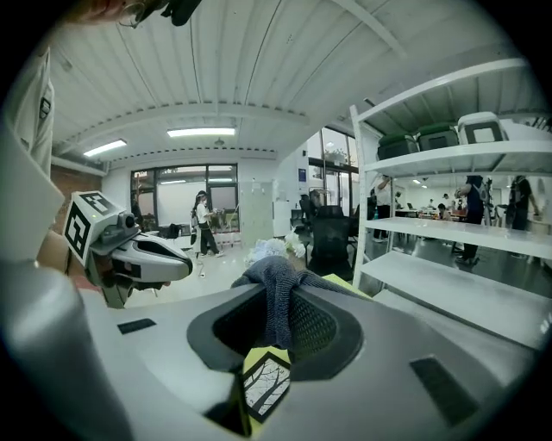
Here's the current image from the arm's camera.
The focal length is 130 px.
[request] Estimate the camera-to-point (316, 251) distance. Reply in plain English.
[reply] Close to 169 centimetres.
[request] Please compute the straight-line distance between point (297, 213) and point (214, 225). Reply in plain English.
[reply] That's roughly 261 centimetres.
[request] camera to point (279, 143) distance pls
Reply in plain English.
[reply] 334 centimetres from the camera.
